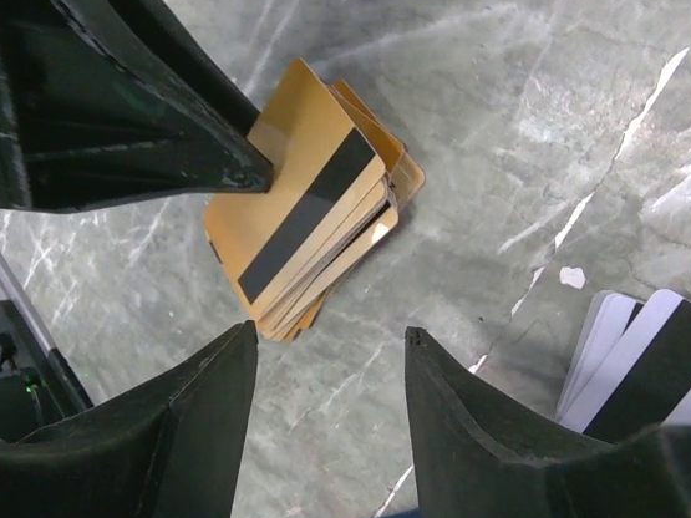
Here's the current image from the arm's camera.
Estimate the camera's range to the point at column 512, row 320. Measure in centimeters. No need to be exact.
16 centimeters
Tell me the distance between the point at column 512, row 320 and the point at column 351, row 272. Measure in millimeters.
63 millimeters
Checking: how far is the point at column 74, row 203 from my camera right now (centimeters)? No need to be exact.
18 centimeters
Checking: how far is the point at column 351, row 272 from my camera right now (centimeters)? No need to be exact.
20 centimeters
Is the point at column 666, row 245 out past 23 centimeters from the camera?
No
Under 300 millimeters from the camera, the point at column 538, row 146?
Yes
